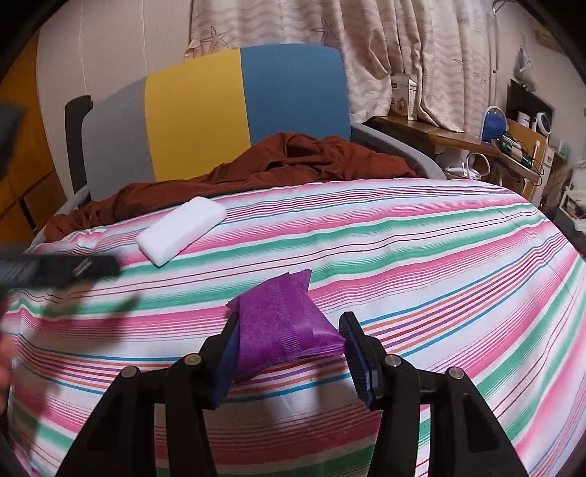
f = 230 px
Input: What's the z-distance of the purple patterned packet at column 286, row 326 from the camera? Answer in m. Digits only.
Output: 0.102
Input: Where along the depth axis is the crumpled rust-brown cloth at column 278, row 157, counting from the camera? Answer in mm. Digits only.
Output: 411
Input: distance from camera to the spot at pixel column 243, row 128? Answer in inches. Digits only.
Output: 26.3
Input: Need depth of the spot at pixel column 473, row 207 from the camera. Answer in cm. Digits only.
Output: 25.0
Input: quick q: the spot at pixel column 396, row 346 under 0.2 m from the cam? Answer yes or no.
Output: Yes
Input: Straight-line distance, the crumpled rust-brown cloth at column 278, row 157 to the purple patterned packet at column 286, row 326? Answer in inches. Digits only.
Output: 15.1
